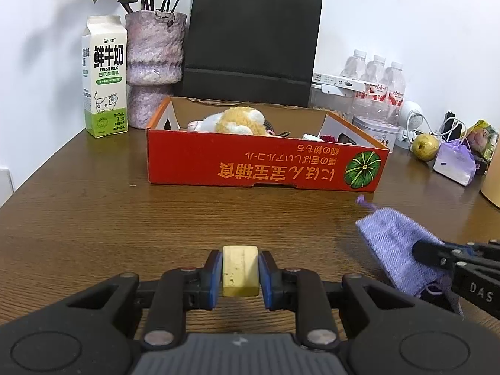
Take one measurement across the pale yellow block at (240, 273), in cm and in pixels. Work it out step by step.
True size ≈ 2.7 cm
Opposite edges: (240, 245), (240, 296)
Size in pixels = 296 - 245 = 51 px
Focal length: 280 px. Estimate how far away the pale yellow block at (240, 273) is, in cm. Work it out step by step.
Distance = focal length · true size / size in pixels = 280 · 2.7 / 51 = 14.8 cm
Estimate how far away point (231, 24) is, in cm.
45.5
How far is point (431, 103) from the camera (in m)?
0.68
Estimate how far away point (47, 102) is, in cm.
55.7
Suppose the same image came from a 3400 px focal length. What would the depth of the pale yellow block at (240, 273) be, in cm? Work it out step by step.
Distance = focal length · true size / size in pixels = 3400 · 2.7 / 51 = 180.0 cm
